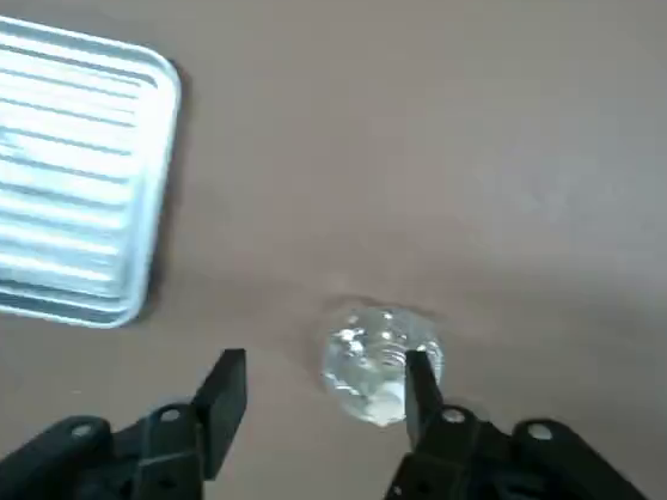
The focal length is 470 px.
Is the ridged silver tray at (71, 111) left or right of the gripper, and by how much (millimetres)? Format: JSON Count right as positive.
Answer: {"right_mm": -192}
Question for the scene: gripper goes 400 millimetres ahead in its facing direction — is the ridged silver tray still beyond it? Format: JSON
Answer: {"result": false}
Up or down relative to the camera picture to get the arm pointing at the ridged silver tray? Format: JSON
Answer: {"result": "up"}
